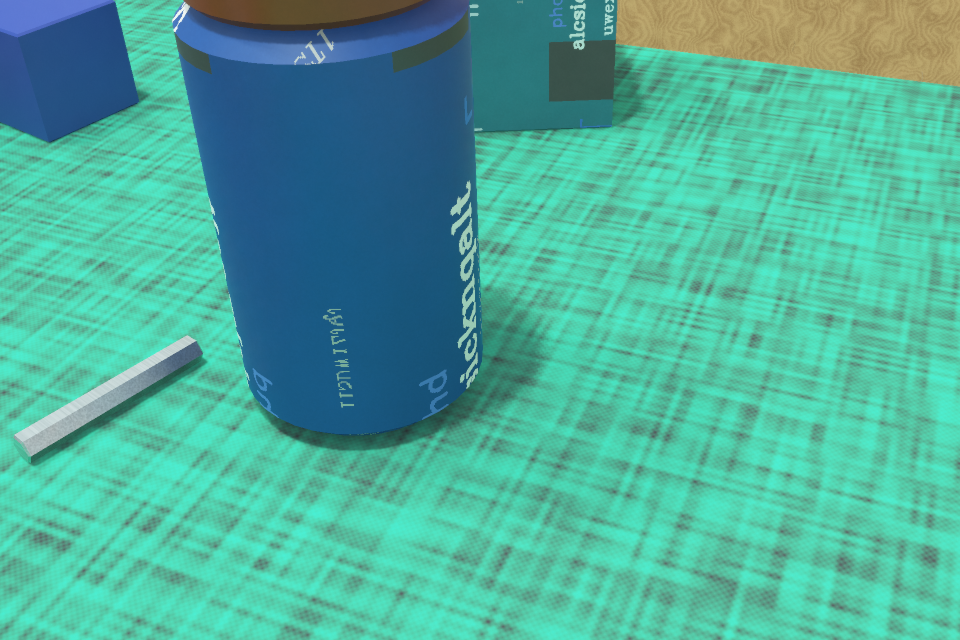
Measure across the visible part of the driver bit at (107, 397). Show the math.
Real span ~ 5.4 cm
Endpoints: (18, 451), (198, 343)
Apparent span = sqrt((198 - 18)**2 + (451 - 343)**2) = 210 px
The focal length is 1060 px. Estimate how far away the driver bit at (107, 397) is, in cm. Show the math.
Depth = focal length * real span / apparent span = 1060 * 5.4 / 210 = 27.3 cm
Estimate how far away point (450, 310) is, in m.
0.254
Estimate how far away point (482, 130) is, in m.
0.405
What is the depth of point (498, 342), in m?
0.299
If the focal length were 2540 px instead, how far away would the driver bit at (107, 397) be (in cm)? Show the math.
Depth = focal length * real span / apparent span = 2540 * 5.4 / 210 = 65.3 cm
